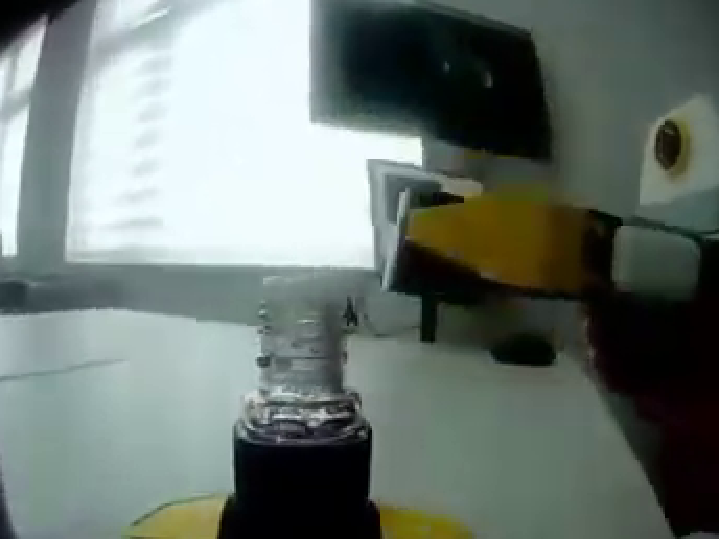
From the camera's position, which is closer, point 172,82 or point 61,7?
point 172,82

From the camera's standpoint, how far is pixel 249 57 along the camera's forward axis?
1.54m

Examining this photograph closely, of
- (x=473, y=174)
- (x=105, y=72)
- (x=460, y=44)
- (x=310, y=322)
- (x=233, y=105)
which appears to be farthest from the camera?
(x=105, y=72)

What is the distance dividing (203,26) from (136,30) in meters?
0.50

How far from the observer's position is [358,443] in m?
0.09

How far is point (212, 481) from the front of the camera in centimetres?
23.0

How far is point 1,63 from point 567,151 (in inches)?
152.67

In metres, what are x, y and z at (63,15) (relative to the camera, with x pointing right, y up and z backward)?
(-1.846, 1.782, -2.115)

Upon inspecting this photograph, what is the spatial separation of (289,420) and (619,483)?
0.859ft

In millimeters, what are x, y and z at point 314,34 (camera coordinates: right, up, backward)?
(-78, 520, -880)

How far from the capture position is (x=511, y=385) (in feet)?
1.69

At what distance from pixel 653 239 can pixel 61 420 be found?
0.39 metres

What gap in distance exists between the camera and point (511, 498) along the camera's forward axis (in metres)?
0.23

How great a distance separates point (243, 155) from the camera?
5.007ft

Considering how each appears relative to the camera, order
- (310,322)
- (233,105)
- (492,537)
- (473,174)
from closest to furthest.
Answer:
(310,322)
(492,537)
(473,174)
(233,105)

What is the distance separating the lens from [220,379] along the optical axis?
485 mm

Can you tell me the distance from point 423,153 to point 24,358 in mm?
1101

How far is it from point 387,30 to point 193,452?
957mm

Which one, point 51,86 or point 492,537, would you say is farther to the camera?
point 51,86

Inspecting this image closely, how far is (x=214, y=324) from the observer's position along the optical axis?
93.3cm

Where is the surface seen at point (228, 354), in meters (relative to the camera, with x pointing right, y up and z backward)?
(-0.192, -0.125, -0.630)

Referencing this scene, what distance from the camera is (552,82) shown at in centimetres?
110.7
